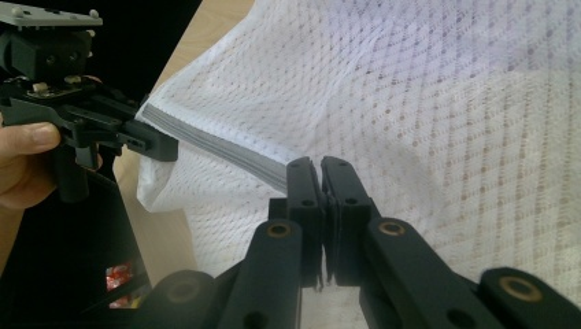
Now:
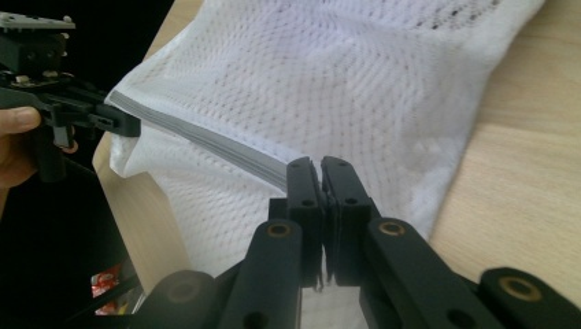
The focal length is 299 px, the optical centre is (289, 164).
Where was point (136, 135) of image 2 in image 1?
[172, 159]
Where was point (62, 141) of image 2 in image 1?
[85, 161]
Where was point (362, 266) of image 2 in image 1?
on the gripper
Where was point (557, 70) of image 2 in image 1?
out of view
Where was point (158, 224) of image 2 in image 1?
[188, 257]
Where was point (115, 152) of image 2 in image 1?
[146, 180]
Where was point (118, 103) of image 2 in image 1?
[152, 119]
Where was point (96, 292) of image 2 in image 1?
[111, 284]
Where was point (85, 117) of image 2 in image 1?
[113, 136]
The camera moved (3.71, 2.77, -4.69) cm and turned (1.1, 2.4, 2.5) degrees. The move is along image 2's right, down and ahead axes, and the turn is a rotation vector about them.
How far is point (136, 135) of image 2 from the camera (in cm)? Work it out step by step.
In image 1: (172, 159)
Lens distortion: small
Without the rotation = (172, 159) rotated by (-1.1, -2.4, -2.5) degrees = (157, 170)
Disparity in y = 170 - 135 = 35 px
Pixels from centre = 170 - 164 = 6 px
Depth = (focal length * move down - pixels from centre * move ahead) / disparity = (299 * 2.77 - 6 * (-4.69)) / 35 = (828.23 - (-28.14)) / 35 = 856.37 / 35 = 24.5 cm
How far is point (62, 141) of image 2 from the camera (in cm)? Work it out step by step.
In image 1: (85, 161)
Lens distortion: small
Without the rotation = (85, 161) rotated by (-1.1, -2.4, -2.5) degrees = (66, 176)
Disparity in y = 176 - 141 = 35 px
Pixels from centre = 176 - 164 = 12 px
Depth = (focal length * move down - pixels from centre * move ahead) / disparity = (299 * 2.77 - 12 * (-4.69)) / 35 = (828.23 - (-56.28)) / 35 = 884.51 / 35 = 25.3 cm
